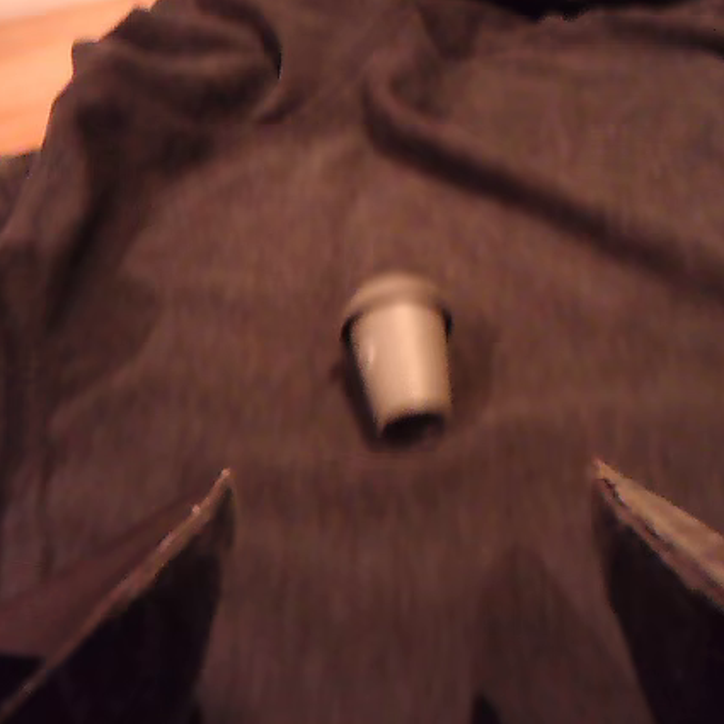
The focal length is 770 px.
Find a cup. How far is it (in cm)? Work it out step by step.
Pixel: (397, 322)
Edges: (377, 276), (433, 425)
Apparent span = sqrt((433 - 377)^2 + (425 - 276)^2) = 159 px
Real span ≈ 4.7 cm
Distance = focal length * real span / apparent span = 770 * 4.7 / 159 = 22.8 cm
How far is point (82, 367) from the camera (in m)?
0.259
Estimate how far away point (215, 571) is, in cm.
12.2
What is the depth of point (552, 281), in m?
0.278
